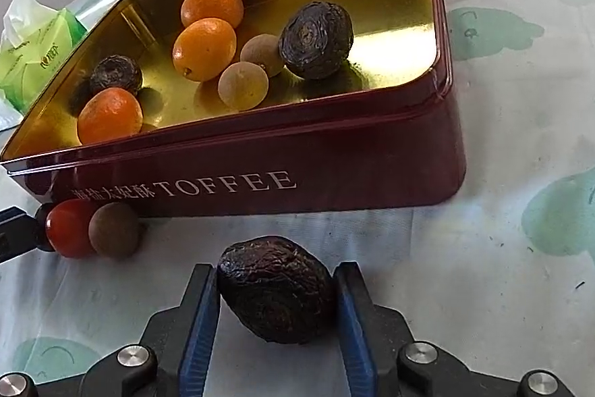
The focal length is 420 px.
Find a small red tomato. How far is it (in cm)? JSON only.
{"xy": [69, 219], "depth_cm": 17.8}
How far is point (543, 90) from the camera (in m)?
0.138
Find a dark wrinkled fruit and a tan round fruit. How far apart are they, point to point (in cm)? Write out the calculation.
Dark wrinkled fruit: pixel (279, 292), depth ≈ 10.8 cm
Tan round fruit: pixel (242, 84), depth ≈ 19.6 cm
Gap in the image plane ≈ 7.6 cm
Depth gap = 19.6 - 10.8 = 8.8 cm
Straight-line distance = √(gap in the image plane² + depth gap²) = √(7.6² + 8.8²) = 11.6 cm
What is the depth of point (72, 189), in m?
0.187
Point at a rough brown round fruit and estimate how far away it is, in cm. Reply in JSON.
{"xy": [115, 231], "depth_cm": 17.0}
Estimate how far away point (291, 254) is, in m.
0.112
